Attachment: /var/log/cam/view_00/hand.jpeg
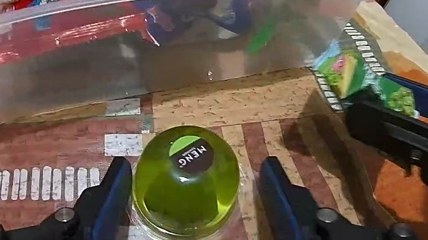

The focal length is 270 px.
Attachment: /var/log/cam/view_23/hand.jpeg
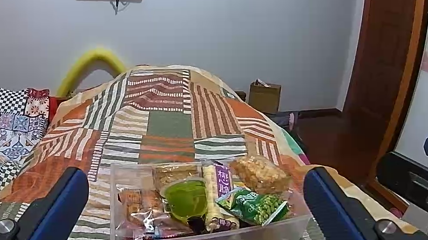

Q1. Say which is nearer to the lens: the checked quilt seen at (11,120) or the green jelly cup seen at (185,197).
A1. The green jelly cup

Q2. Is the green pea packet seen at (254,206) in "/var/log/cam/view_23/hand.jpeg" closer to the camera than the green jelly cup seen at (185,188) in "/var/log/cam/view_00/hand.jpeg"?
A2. No

